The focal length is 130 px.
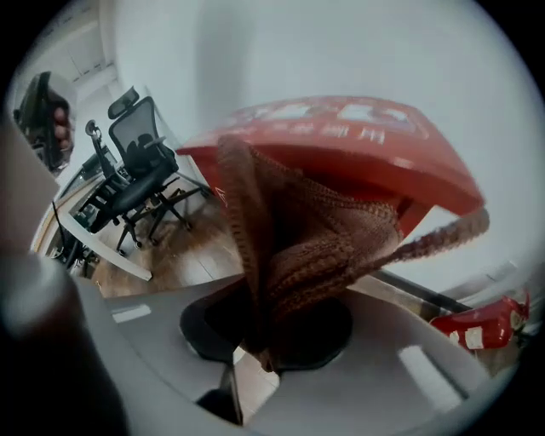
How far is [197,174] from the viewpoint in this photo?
93.9 centimetres

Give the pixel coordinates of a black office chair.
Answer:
(140, 163)

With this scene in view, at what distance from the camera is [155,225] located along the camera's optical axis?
2.463 ft

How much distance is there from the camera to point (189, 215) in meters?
0.879

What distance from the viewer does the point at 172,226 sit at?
32.90 inches

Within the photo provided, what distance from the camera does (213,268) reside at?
1.958ft

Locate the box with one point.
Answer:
[358, 137]

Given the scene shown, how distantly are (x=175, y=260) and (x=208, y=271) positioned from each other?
26.2cm

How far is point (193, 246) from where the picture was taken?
69.6 centimetres

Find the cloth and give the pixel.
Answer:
[306, 231]

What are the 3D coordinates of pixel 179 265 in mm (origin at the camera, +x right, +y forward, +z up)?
(-545, 628, -291)

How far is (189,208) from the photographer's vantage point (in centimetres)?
92.7

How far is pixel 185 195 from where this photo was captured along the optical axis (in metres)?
0.902

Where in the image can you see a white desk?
(94,239)

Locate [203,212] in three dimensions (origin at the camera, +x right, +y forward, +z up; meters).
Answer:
(-0.505, 0.869, 0.022)

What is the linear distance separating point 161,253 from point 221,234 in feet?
1.567

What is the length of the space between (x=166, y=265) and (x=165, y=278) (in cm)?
8.9
